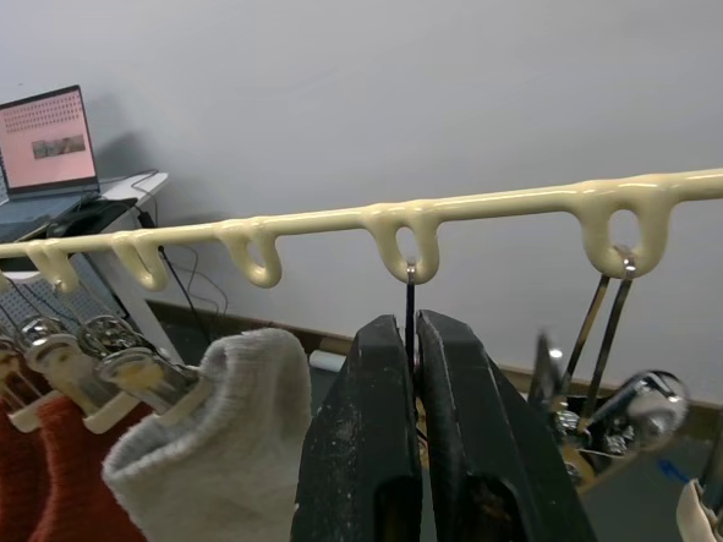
**Question:** Can you tell how far point <579, 196> is from the camera? Answer in centimeters.
**Answer:** It's roughly 9.8 cm from the lens.

**Question:** How far is point <363, 406> from where the picture was taken? Answer in centimeters.
**Answer:** Roughly 6.8 cm.

**Question:** So how far away from us is point <458, 428> in this picture? Answer in centimeters.
**Answer:** Roughly 6.5 cm.

**Question:** What's the distance from my viewpoint to point <137, 193>? Answer in centimeters.
**Answer:** 103.6 cm or so.

**Question:** Point <438, 395>: less than 3 cm from camera?
**Answer:** no

**Question:** How far away from the viewer does point <691, 180> sit? Answer in centimeters.
**Answer:** Close to 9.0 cm.

**Question:** What is the depth value of point <578, 516>? Answer in centimeters.
**Answer:** That's 5.8 cm.

